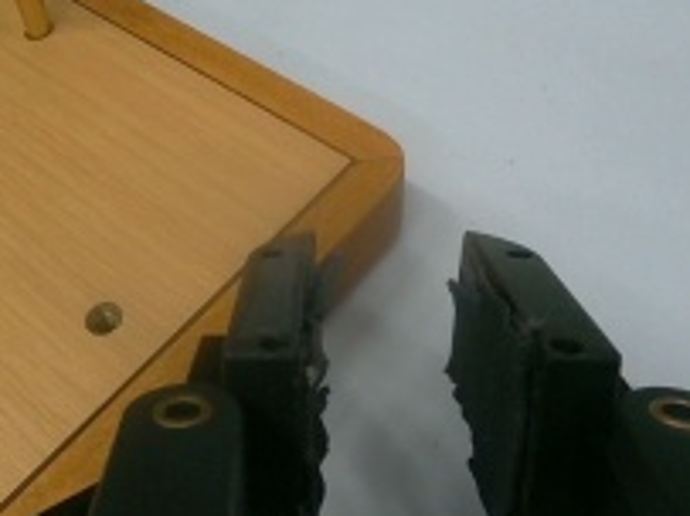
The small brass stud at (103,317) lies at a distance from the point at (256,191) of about 3.5 cm.
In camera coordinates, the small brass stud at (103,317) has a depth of 12.1 cm.
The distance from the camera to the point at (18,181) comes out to 13.7 cm.
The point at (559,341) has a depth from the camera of 7.3 cm.
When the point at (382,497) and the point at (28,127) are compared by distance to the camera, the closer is the point at (382,497).
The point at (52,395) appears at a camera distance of 11.2 cm.
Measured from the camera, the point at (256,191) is 13.3 cm away.
